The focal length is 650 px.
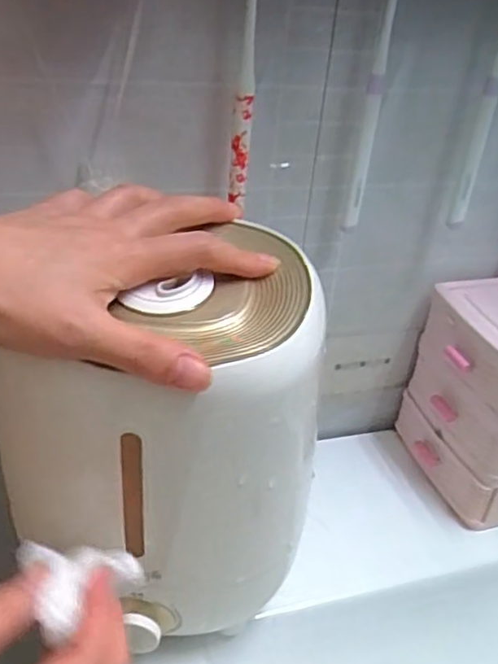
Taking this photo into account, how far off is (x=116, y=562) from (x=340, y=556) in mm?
222

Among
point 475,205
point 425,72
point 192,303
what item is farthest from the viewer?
point 475,205

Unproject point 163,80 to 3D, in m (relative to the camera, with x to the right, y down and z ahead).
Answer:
(-0.049, -0.144, 0.392)

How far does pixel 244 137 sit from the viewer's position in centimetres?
40.4

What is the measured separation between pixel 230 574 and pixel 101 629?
0.084 meters

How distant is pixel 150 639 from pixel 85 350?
0.184 metres

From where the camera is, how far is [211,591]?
1.164 ft

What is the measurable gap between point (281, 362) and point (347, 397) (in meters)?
0.300

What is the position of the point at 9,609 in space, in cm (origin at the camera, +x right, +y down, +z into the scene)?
(-10.5, 12.2, 27.9)

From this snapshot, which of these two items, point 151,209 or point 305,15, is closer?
point 151,209

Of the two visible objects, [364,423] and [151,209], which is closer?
[151,209]

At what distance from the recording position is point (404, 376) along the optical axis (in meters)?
0.584

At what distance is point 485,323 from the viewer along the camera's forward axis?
1.584 ft

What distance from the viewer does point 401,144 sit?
0.467 metres

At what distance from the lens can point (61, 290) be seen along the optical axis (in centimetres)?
27.4

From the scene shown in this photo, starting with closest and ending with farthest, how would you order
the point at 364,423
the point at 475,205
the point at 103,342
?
the point at 103,342, the point at 475,205, the point at 364,423

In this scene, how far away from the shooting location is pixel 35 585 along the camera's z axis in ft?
0.949

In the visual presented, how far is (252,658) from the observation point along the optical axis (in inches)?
16.75

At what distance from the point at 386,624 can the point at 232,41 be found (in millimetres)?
398

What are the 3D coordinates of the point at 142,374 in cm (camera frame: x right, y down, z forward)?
(-4.4, 1.8, 27.3)

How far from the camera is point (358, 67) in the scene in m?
0.420

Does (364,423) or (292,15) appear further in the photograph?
(364,423)

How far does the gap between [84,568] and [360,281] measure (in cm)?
30.6
